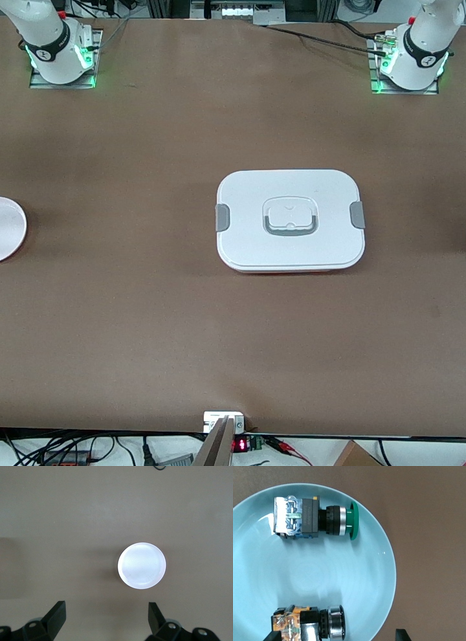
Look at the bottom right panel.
the orange switch at 308,627 left/right of gripper:
left
required lateral move for the blue plate at 236,579:
left
fingers to the green switch at 316,518 forward along the gripper's axis:
2.4 centimeters
